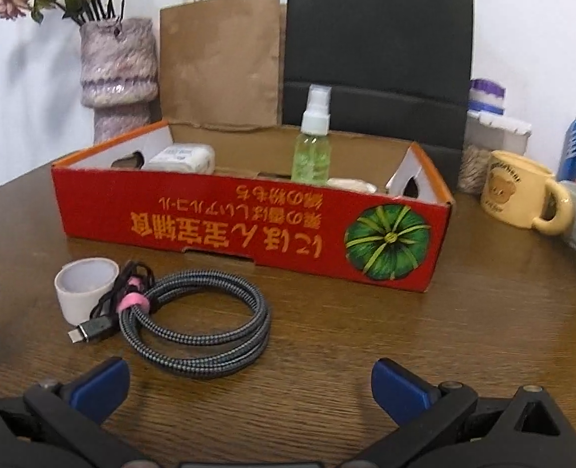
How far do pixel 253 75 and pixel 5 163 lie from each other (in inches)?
27.22

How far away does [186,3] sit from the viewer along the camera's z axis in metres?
0.50

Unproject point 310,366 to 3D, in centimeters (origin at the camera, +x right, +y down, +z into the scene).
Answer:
(1.3, 7.1, 19.2)

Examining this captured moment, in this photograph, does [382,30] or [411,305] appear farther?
[382,30]

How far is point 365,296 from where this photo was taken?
0.835 feet

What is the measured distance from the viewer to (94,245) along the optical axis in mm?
297

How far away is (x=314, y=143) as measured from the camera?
30.6 cm

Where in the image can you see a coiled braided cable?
[200, 317]

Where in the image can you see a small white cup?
[84,282]

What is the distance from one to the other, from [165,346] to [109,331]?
0.04 m

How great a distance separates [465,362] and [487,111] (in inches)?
15.44

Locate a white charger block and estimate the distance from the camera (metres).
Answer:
(180, 159), 0.396 metres

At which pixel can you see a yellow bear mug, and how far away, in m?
(516, 197), 0.399 m

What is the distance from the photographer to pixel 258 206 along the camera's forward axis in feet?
0.84

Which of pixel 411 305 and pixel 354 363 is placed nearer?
pixel 354 363

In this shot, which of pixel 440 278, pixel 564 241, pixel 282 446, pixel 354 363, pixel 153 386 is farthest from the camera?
pixel 564 241

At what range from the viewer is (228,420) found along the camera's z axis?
15.6 cm

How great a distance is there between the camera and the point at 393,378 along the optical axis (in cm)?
11.1

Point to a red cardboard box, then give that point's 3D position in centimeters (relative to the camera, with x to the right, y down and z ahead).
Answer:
(250, 232), at (-2.7, -0.1, 26.8)

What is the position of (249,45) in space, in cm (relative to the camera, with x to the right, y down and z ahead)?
(-5.1, -28.3, 50.5)

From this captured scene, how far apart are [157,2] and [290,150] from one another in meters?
0.39

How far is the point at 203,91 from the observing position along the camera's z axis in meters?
0.54

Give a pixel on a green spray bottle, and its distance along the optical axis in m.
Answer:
(311, 152), 0.308 m
